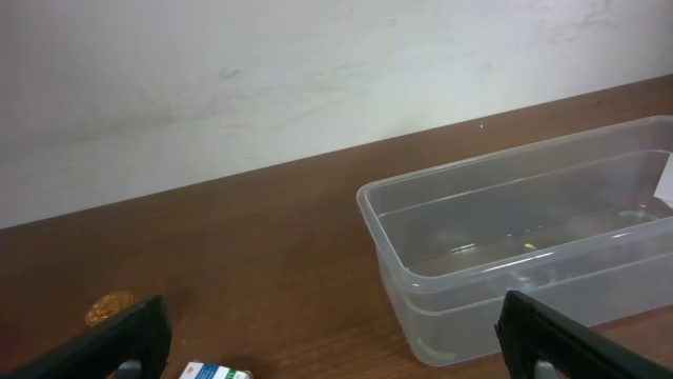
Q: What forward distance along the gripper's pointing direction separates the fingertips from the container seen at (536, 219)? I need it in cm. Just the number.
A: 21.6
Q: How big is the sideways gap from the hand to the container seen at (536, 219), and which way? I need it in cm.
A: right by 19.5
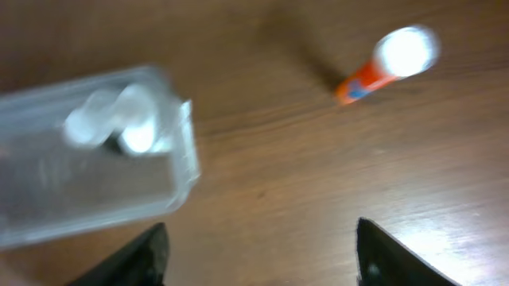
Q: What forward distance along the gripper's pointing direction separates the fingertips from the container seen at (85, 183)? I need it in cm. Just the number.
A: 20.7
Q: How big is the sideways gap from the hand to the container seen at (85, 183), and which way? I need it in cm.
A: left by 21.8
